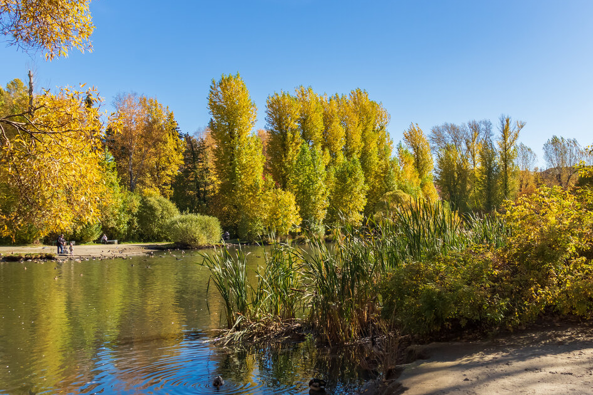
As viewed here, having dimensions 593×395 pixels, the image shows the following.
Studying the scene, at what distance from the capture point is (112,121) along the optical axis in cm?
707

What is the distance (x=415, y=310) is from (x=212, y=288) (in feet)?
35.2

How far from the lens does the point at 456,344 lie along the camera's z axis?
19.8 feet

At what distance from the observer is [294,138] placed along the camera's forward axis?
144ft

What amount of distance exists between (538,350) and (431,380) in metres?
1.54

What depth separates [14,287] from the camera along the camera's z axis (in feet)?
53.0

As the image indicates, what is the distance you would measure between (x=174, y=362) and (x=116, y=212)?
32750 mm

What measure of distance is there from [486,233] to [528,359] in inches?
139

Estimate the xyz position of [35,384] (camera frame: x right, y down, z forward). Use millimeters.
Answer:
(-3719, 2680, 6612)

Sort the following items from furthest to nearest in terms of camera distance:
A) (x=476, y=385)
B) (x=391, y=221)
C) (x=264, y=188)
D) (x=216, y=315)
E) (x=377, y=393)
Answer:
(x=264, y=188) → (x=216, y=315) → (x=391, y=221) → (x=377, y=393) → (x=476, y=385)

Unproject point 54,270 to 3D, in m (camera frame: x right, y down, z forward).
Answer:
(-11.05, 3.37, 21.30)

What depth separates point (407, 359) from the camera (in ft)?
20.1

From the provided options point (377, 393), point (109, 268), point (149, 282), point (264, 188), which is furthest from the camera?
point (264, 188)

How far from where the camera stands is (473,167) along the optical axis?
51815mm

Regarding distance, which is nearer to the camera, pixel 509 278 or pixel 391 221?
pixel 509 278

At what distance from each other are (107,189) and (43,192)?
1.03 metres

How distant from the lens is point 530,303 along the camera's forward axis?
228 inches

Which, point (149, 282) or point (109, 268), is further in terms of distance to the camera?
point (109, 268)

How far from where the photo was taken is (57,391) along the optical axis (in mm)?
6317

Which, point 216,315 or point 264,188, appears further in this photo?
point 264,188

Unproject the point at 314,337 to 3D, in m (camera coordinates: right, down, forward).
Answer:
(0.33, 2.48, 7.97)

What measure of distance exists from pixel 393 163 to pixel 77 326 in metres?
44.6

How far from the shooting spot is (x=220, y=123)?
130 ft
